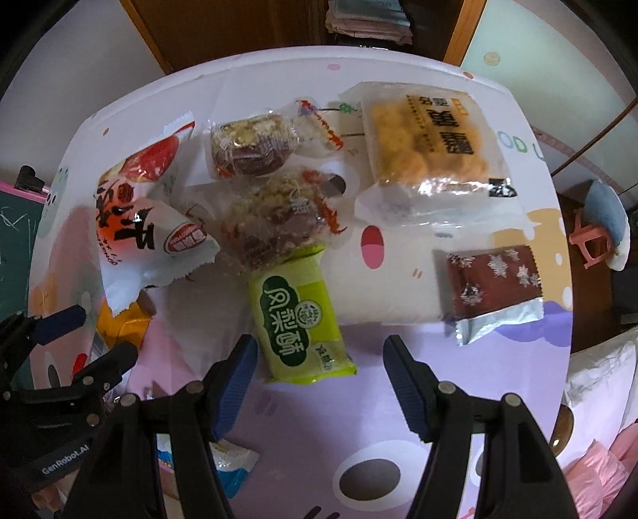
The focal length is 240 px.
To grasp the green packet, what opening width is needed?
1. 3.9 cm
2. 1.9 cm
1.
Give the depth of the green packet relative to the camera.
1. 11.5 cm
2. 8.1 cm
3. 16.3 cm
1.
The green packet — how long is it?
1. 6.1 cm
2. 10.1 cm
1.
